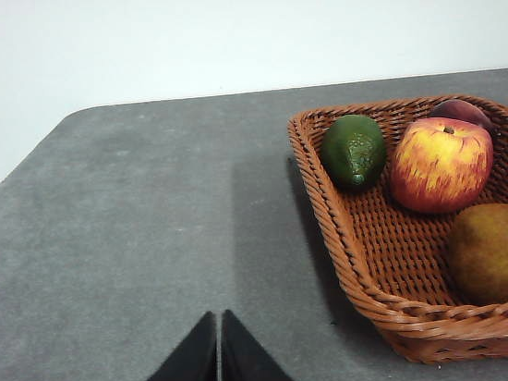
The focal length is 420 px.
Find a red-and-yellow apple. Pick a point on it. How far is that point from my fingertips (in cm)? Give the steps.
Where the fingertips would meet: pixel (222, 323), depth ≈ 12.3 cm
Red-and-yellow apple: pixel (441, 159), depth ≈ 29.8 cm
Forward = object depth − fingertip depth = 29.8 − 12.3 = 17.5 cm
Right of the fingertips ≈ 15.6 cm
Down from the fingertips ≈ -7.4 cm
Total distance = √(forward² + right² + down²) = √(17.5² + 15.6² + (-7.4)²) = 24.6 cm
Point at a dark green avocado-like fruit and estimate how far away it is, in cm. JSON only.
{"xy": [353, 153], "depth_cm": 35.0}
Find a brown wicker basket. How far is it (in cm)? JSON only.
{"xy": [388, 249], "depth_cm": 30.9}
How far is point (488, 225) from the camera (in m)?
0.245
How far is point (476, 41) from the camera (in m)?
0.661
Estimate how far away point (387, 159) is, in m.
0.395
